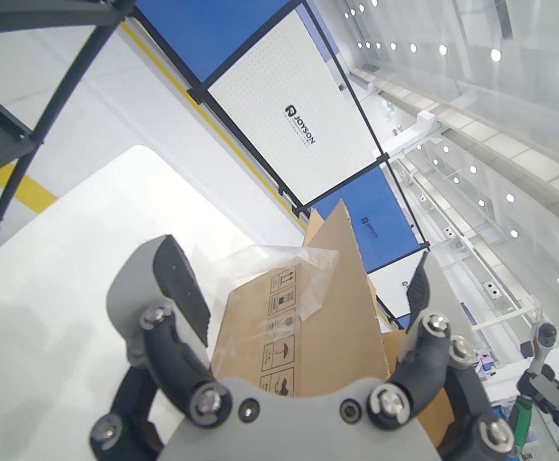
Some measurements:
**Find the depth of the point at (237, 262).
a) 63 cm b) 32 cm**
b) 32 cm

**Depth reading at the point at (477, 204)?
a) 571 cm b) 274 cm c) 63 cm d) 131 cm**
a) 571 cm

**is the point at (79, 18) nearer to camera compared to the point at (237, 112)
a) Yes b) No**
a) Yes

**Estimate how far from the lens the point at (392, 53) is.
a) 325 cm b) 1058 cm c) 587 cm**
c) 587 cm

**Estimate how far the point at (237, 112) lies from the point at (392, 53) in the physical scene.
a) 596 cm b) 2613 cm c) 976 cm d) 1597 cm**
a) 596 cm

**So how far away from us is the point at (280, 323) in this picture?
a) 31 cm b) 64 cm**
a) 31 cm

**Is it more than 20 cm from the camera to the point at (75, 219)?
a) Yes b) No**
a) Yes

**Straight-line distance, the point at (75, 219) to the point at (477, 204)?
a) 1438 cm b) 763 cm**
b) 763 cm

